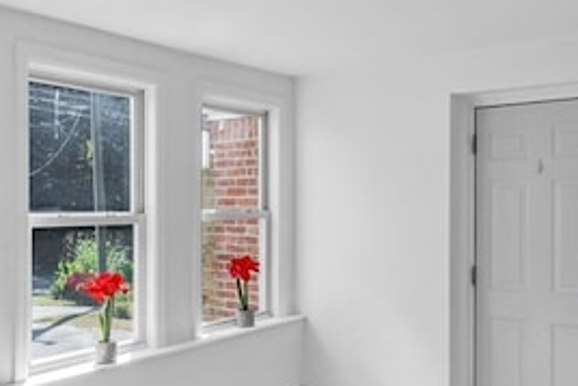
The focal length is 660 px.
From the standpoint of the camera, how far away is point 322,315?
14.7ft

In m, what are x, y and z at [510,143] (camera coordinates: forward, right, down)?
(3.85, 1.29, -0.29)

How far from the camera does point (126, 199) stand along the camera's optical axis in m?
3.61

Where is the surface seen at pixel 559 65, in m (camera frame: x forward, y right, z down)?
(3.50, 1.44, -0.68)

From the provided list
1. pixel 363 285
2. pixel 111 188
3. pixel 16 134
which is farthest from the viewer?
pixel 363 285

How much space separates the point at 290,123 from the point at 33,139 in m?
1.86

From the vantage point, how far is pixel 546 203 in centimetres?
371

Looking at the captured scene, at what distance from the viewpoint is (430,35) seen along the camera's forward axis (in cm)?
348

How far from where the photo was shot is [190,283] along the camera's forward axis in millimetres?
3813

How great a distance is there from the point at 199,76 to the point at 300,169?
1.05 metres

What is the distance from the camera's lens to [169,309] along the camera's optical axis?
3672 millimetres

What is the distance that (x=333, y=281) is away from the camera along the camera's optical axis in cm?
442

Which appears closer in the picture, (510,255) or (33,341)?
(33,341)

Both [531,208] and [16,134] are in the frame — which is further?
[531,208]

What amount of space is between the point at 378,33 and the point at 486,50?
731mm

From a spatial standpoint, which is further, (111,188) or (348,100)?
(348,100)

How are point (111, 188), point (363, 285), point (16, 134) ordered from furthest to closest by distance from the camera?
1. point (363, 285)
2. point (111, 188)
3. point (16, 134)

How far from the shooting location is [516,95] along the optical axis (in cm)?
378

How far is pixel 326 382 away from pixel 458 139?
1.84m

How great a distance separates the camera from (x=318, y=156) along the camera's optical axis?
4476 millimetres

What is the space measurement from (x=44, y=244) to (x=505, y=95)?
8.62ft

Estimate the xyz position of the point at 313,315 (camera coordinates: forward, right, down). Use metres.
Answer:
(4.52, 0.17, 0.84)

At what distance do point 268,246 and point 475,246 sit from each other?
138cm
